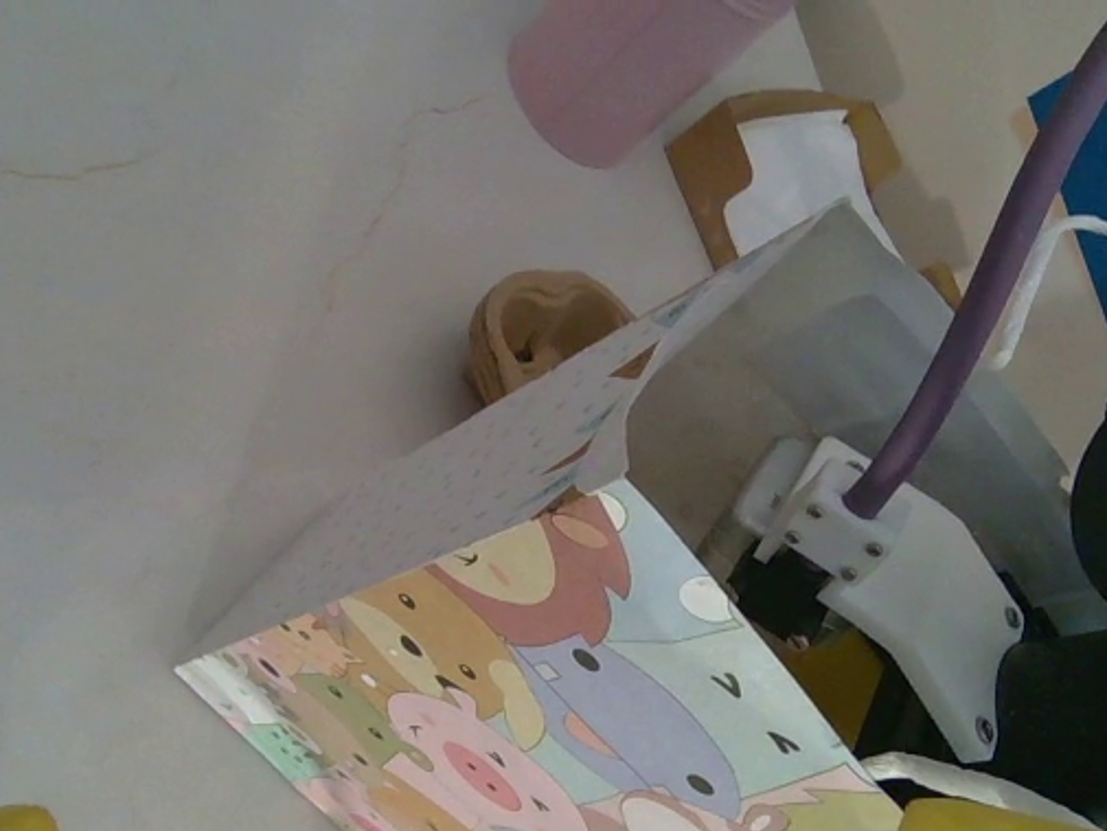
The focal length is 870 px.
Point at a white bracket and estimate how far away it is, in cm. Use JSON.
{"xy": [902, 582], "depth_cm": 19.7}
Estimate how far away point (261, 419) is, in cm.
39.7
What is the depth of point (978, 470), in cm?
24.1
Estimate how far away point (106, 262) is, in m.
0.376
